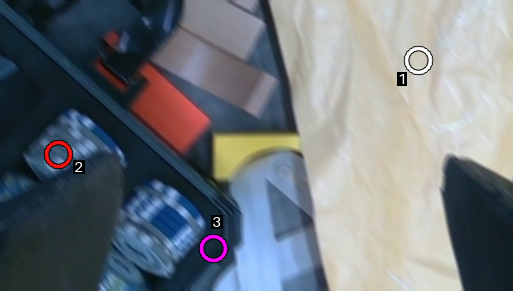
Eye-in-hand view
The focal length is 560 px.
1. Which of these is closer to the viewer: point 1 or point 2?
Point 2
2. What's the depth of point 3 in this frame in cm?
29.5 cm
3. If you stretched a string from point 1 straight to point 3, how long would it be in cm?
16.1 cm
